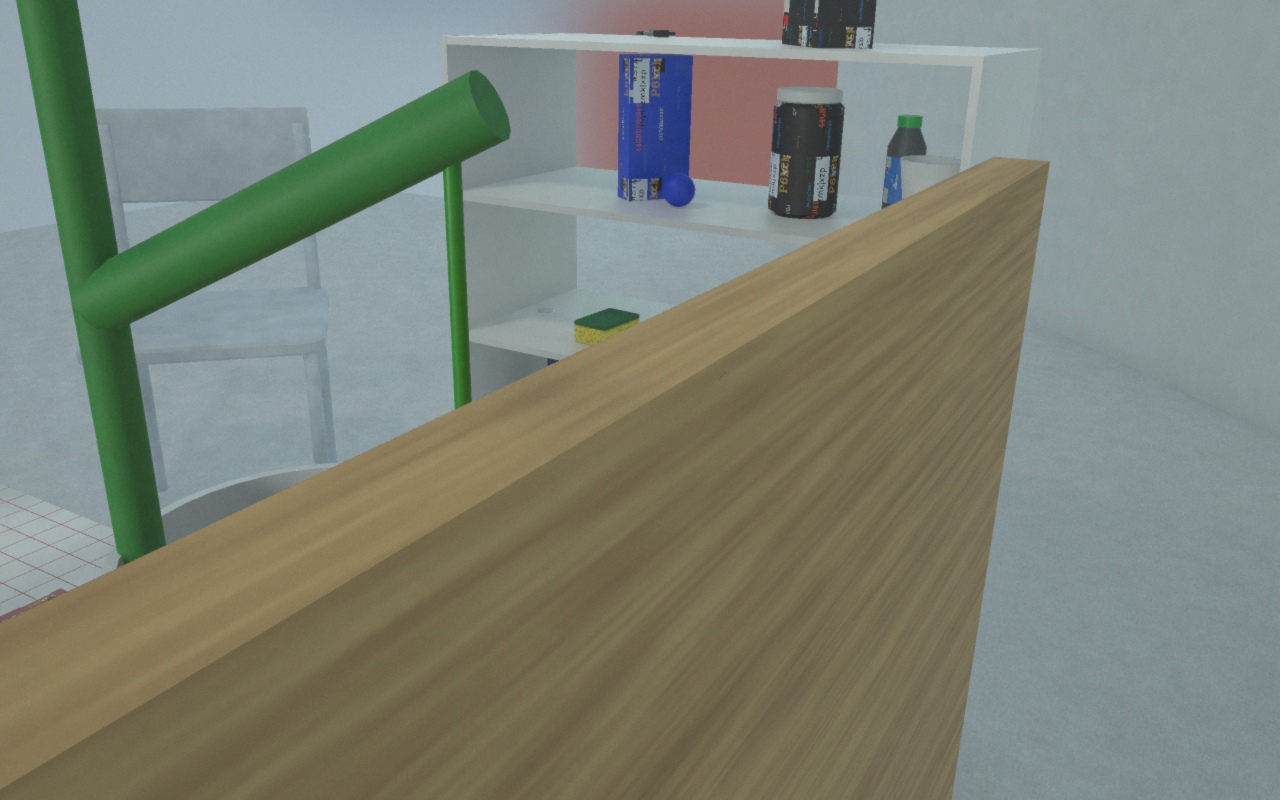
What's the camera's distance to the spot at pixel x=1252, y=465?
About 2.63 meters.
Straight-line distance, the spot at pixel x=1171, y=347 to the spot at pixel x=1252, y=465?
My estimate is 0.64 meters.
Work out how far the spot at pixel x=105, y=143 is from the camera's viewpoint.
Somewhere near 2.11 meters.
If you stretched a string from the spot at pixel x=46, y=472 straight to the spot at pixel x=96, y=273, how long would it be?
approx 2.62 meters
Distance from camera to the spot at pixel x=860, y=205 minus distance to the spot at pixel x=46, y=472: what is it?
Roughly -1.09 meters.
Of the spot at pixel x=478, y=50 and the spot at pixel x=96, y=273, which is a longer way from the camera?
I'd go with the spot at pixel x=478, y=50.
